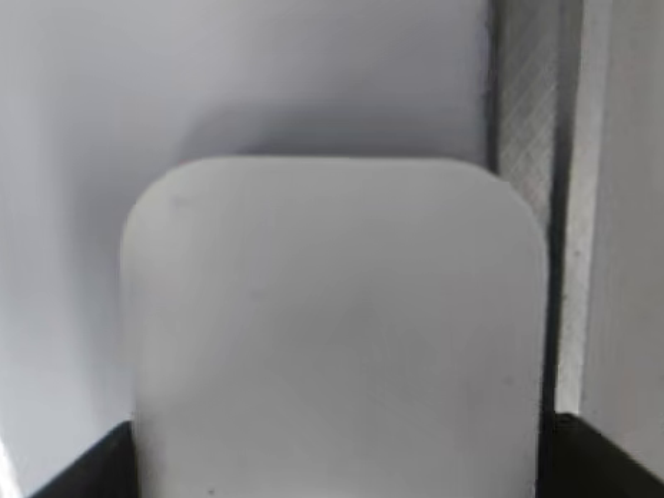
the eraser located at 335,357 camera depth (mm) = 101
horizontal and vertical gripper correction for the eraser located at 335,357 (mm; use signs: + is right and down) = -2, -26
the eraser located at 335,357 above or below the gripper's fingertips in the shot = above
